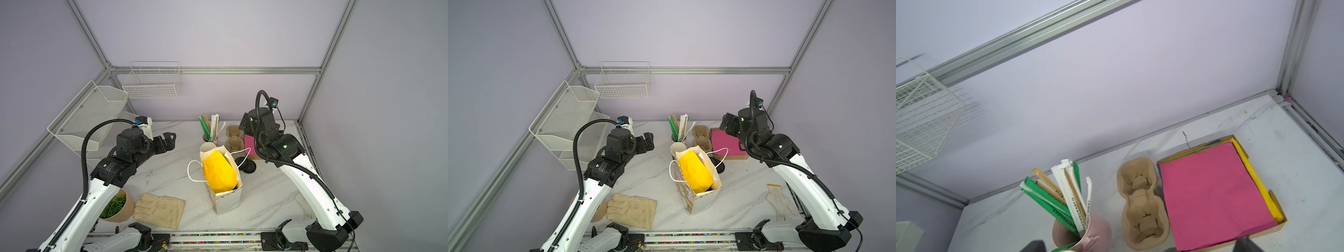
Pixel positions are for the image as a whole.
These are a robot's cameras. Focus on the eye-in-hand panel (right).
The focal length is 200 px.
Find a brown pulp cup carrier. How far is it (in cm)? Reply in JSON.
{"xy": [1142, 206], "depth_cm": 48.0}
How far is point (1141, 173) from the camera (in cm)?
56.0
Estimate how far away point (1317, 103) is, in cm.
52.2
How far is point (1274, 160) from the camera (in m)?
0.49
